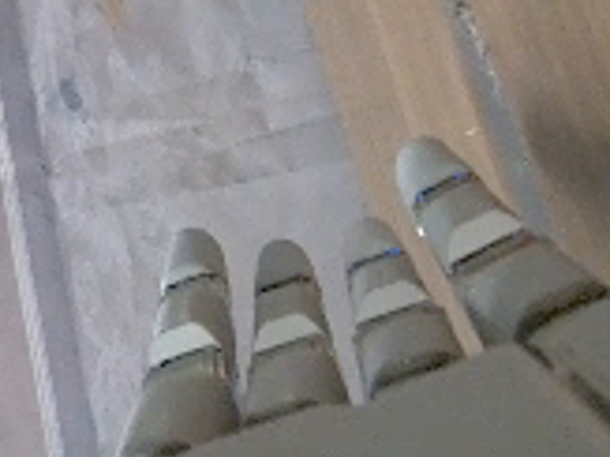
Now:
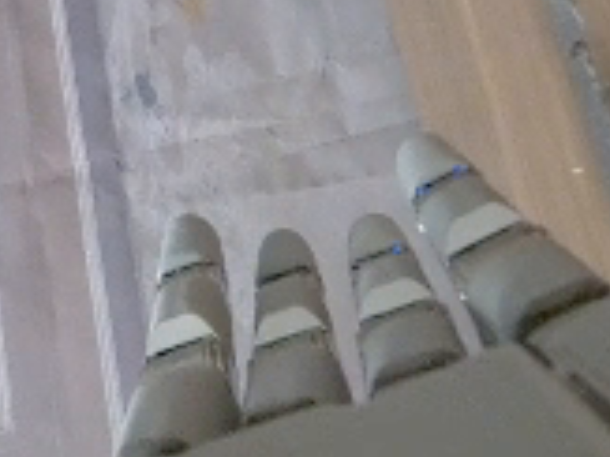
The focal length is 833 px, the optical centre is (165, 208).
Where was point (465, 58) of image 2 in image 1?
[372, 42]
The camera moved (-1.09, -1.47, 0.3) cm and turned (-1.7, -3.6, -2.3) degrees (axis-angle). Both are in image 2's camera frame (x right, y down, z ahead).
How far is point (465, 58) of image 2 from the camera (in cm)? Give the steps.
In image 1: (372, 42)
Lens distortion: small, but non-square pixels can throw off triangulation
Estimated depth ≈ 34.4 cm
